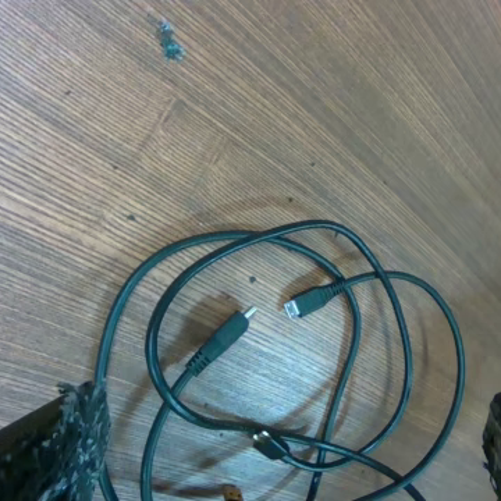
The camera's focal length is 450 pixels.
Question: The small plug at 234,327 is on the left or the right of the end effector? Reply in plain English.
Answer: To line up with the small plug at 234,327, the gripper must shift left.

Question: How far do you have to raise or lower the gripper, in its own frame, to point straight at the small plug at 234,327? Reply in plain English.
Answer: The up/down offset of the small plug at 234,327 from the tool axis, in the gripper's frame, is 8.7 cm down.

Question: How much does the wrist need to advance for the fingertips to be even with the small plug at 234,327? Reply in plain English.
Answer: The gripper's remaining advance to be level with the small plug at 234,327 is 15.2 cm.

